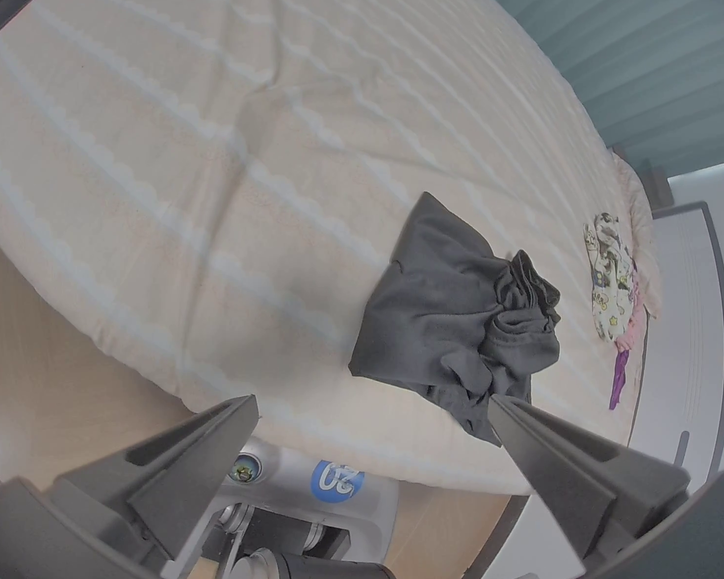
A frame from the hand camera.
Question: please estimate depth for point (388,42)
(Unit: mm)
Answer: 268

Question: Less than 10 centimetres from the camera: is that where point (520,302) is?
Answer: no

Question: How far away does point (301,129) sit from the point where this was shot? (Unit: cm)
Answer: 20.7

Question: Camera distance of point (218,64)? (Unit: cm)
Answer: 17.6

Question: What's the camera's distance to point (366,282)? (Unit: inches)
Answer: 8.9

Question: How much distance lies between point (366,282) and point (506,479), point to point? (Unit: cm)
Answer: 38.5

